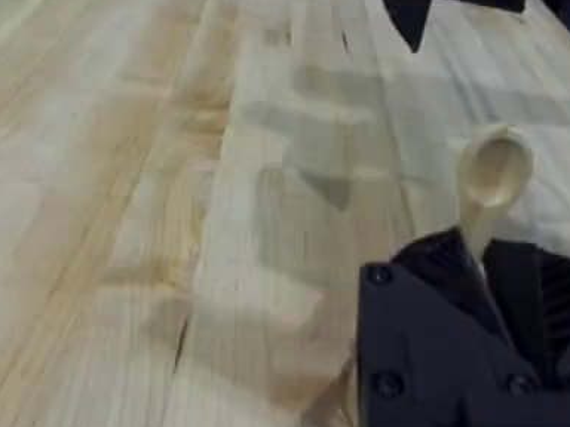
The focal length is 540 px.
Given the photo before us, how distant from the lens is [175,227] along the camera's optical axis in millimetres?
327

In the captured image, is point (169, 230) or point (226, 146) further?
point (226, 146)

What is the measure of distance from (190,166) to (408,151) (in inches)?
6.85

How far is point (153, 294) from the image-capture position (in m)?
0.289

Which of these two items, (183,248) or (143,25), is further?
(143,25)

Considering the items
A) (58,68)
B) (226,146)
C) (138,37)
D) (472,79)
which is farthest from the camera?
(472,79)

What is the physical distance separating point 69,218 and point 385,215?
0.194 meters

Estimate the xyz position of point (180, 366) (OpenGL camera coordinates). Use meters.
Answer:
(-0.048, -0.071, -0.260)

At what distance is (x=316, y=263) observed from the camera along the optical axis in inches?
12.69

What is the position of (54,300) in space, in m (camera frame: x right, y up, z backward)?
(-0.111, -0.042, -0.279)

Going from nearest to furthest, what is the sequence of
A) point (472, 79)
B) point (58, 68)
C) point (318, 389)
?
1. point (318, 389)
2. point (58, 68)
3. point (472, 79)

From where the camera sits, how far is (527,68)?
1.980ft

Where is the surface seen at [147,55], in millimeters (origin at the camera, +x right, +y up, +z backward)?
(-116, 135, -478)

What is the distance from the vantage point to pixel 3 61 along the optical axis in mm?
435

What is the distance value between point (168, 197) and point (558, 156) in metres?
0.342

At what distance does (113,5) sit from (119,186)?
27.5 centimetres

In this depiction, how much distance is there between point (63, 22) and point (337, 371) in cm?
40.0

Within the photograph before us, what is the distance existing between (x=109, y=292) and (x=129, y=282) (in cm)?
1.1

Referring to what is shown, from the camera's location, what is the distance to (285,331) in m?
0.283

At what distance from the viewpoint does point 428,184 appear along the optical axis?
40.0cm

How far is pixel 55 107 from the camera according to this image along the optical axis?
0.401 meters

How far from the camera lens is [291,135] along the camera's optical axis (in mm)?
420

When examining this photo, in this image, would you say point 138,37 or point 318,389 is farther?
point 138,37
